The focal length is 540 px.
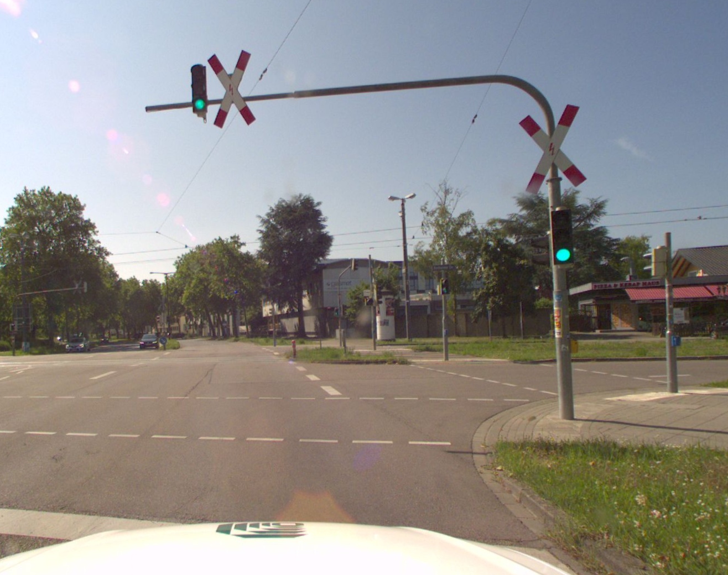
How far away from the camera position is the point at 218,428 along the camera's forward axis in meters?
7.65

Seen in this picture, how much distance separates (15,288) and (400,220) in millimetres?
41639

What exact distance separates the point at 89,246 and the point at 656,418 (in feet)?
202

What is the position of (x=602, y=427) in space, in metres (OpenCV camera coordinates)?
(3.20, 1.93, 8.17)

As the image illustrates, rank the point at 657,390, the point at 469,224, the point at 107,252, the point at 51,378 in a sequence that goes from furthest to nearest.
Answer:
1. the point at 107,252
2. the point at 469,224
3. the point at 51,378
4. the point at 657,390

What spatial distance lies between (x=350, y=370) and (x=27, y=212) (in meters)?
50.1

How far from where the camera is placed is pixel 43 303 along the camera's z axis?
5838 cm

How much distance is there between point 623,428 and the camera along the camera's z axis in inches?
318

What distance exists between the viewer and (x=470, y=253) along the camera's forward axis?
161 ft

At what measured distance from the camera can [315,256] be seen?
214 ft

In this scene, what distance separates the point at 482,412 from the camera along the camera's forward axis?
9529 mm

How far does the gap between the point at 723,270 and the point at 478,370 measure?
4202cm

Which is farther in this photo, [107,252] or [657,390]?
[107,252]

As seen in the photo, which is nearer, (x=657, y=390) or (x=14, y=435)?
(x=14, y=435)

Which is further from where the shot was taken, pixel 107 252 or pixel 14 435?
pixel 107 252

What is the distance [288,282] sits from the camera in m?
65.1

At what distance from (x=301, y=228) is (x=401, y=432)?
60131mm

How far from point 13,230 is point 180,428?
5835 centimetres

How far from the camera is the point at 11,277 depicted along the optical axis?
52.0 metres

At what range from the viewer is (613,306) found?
50.0 m

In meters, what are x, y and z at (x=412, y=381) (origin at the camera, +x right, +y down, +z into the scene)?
(1.14, 2.37, 14.08)

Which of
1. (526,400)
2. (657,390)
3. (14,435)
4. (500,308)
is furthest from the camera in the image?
(500,308)

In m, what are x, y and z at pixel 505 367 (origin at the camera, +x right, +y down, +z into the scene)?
(4.16, 2.45, 17.55)
